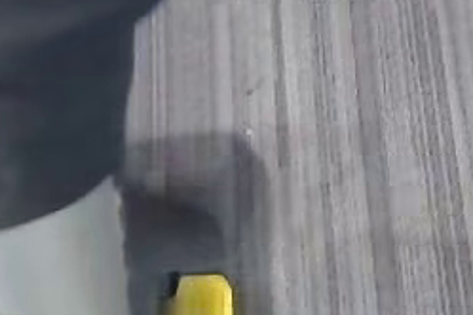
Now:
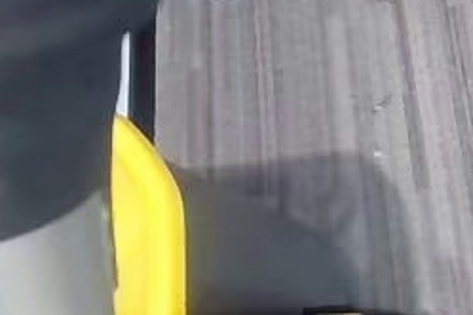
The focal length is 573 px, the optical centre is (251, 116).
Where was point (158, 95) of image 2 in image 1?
hidden
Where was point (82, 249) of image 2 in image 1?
on the gripper
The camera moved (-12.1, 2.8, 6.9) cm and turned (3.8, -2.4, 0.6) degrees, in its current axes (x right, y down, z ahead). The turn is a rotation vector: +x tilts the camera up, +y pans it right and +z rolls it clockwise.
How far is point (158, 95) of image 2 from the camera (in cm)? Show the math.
Same point in image 1: hidden, so can't triangulate
Depth by eye ≈ 92.6 cm
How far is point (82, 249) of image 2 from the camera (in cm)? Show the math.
Same point in image 1: it moves with the camera, so can't triangulate
Depth by eye ≈ 6.4 cm
